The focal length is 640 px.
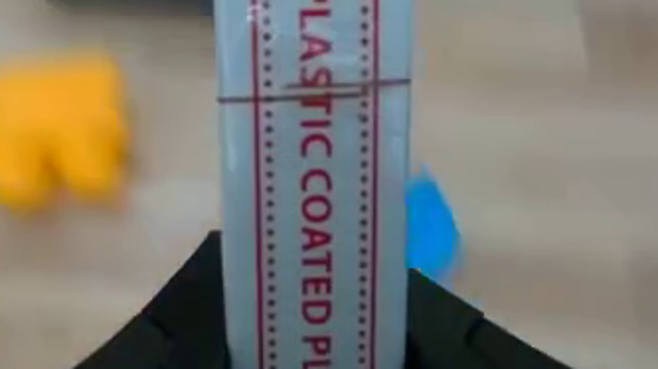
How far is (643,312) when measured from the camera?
29.5 cm

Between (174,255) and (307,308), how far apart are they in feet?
0.728

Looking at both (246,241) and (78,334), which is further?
(78,334)

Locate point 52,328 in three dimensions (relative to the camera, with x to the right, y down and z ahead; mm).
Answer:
(-116, 61, 260)

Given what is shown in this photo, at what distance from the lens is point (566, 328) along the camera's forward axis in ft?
0.946

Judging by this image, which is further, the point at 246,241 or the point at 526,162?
the point at 526,162

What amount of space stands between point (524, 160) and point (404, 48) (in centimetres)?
26.7

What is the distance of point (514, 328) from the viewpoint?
286 mm

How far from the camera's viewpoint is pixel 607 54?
1.128 feet

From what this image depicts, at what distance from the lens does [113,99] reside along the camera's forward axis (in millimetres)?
269

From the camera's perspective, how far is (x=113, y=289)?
0.883 feet

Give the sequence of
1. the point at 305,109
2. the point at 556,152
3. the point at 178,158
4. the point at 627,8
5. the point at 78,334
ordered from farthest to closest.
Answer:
the point at 627,8 > the point at 556,152 > the point at 178,158 > the point at 78,334 > the point at 305,109

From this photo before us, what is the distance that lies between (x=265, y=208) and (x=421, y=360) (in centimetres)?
2.4

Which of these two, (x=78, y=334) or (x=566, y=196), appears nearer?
(x=78, y=334)

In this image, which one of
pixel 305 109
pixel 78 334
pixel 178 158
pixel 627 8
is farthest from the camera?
pixel 627 8

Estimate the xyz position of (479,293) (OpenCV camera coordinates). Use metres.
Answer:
(0.062, 0.046, 0.290)

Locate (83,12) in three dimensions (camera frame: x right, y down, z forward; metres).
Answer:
(-0.125, -0.088, 0.311)

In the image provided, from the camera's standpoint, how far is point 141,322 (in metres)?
0.072

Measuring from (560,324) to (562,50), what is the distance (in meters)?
0.138

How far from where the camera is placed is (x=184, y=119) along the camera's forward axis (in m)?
0.302

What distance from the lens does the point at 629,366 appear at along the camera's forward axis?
0.939ft

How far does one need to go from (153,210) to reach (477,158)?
152mm

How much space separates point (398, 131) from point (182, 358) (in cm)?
3.1
